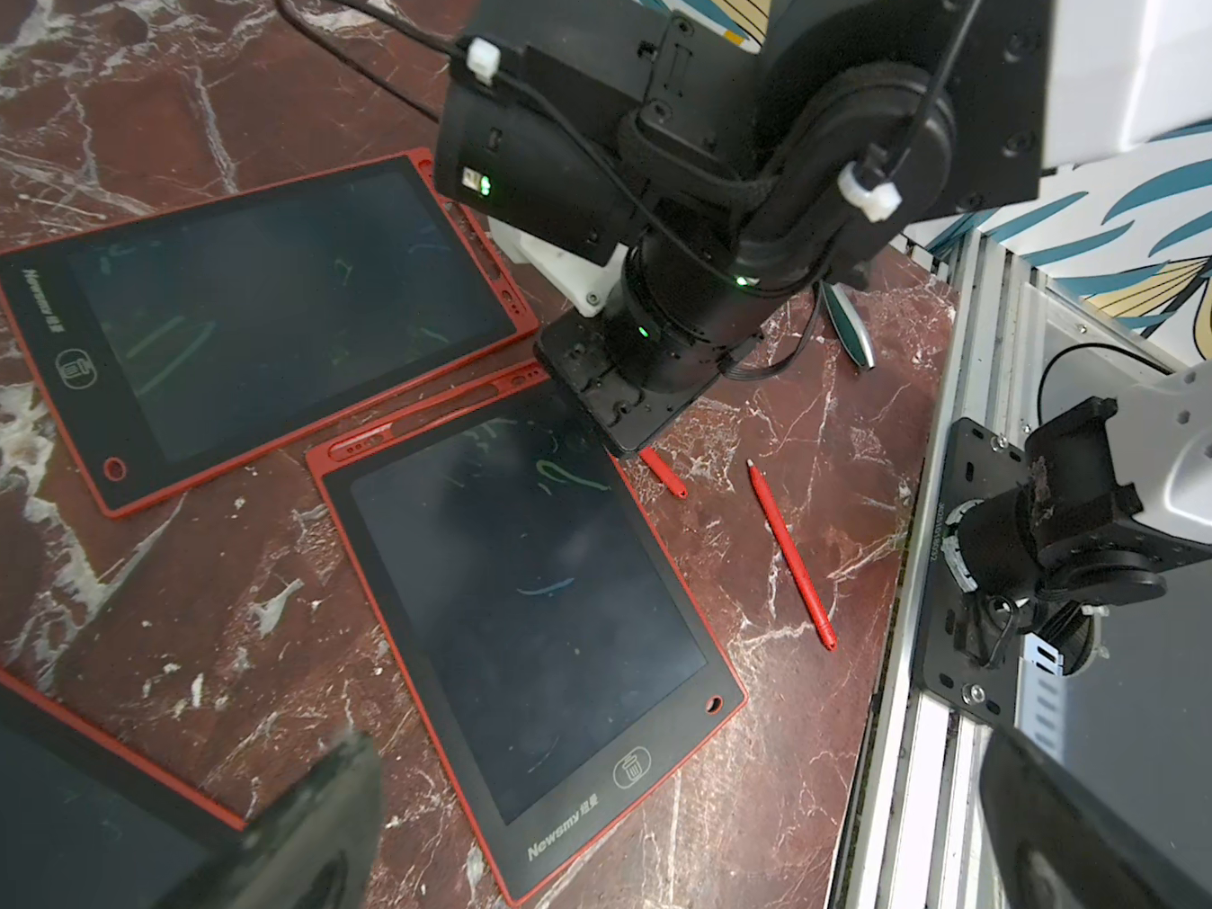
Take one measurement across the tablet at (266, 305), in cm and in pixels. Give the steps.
Real size ≈ 14.2 cm
Endpoints: (219, 199), (320, 424)
Size in pixels = √((320 - 219)² + (424 - 199)²) = 247 px
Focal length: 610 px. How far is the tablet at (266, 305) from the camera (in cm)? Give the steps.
Depth = focal length · real size / size in pixels = 610 · 14.2 / 247 = 35.1 cm
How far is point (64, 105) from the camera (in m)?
0.336
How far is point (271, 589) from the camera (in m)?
0.282
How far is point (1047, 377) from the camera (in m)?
0.536
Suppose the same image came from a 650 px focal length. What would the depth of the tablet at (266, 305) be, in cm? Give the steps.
Depth = focal length · real size / size in pixels = 650 · 14.2 / 247 = 37.4 cm
